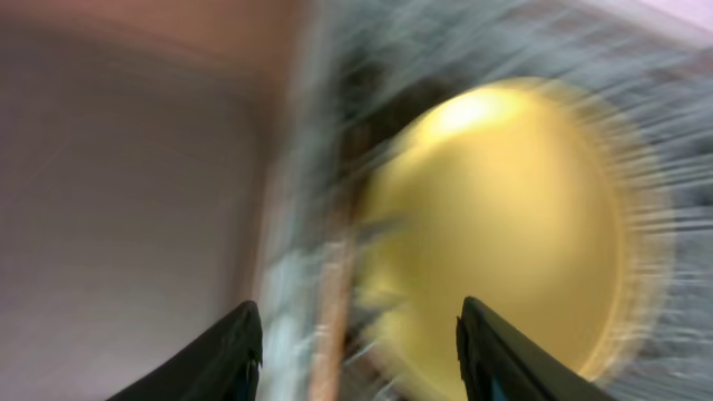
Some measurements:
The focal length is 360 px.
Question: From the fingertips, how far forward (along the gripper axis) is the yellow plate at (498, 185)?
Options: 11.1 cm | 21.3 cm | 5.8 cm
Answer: 21.3 cm

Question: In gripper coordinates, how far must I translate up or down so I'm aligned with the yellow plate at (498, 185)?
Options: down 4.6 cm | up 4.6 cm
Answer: down 4.6 cm

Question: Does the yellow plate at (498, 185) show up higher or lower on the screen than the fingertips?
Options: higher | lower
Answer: higher

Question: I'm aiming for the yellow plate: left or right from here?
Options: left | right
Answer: right

